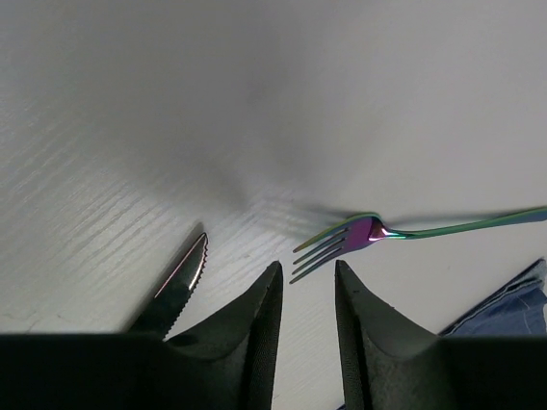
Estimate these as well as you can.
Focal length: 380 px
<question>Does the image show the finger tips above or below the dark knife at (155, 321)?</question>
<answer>above</answer>
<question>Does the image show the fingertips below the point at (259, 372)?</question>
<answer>no</answer>
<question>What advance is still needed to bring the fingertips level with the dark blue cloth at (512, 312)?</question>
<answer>2.6 inches</answer>
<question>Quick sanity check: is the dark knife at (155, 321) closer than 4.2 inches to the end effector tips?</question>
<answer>yes</answer>
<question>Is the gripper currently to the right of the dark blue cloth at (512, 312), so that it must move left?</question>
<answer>no</answer>
